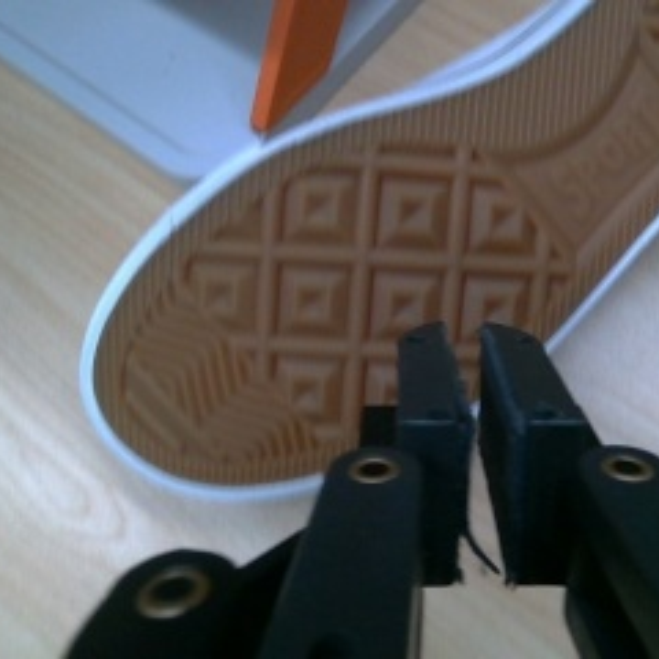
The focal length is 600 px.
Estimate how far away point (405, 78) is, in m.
0.24
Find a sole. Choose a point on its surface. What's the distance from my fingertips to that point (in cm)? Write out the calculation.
Where the fingertips would meet: pixel (460, 364), depth ~ 11.2 cm
Sole: pixel (459, 204), depth ~ 15.4 cm
Ahead = object depth - fingertip depth = 15.4 - 11.2 = 4.2 cm
Right of the fingertips ~ 0.3 cm
Down from the fingertips ~ -3.9 cm
Straight-line distance = sqrt(ahead**2 + right**2 + down**2) = sqrt(4.2**2 + 0.3**2 + (-3.9)**2) = 5.7 cm
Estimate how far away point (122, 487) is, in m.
0.19
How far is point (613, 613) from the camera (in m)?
0.07
